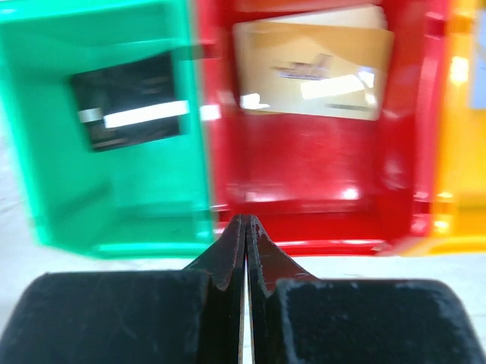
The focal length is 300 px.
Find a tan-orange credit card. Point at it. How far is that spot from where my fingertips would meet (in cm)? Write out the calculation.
Where the fingertips would meet: at (246, 222), depth ≈ 14.9 cm
Tan-orange credit card: at (301, 68), depth ≈ 18.7 cm
Ahead = object depth - fingertip depth = 18.7 - 14.9 = 3.8 cm
Right of the fingertips ≈ 3.4 cm
Down from the fingertips ≈ -9.2 cm
Total distance = √(ahead² + right² + down²) = √(3.8² + 3.4² + (-9.2)²) = 10.5 cm
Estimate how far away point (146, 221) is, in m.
0.256
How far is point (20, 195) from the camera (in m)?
0.275
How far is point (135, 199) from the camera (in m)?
0.261
